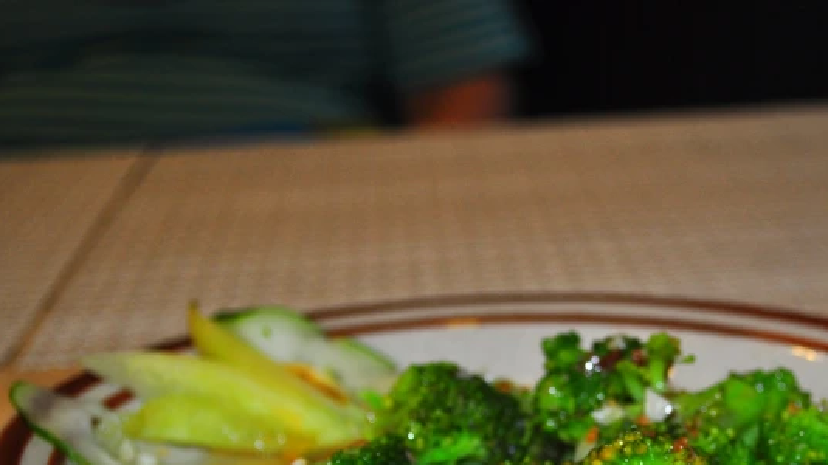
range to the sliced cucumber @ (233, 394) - 46.6 cm
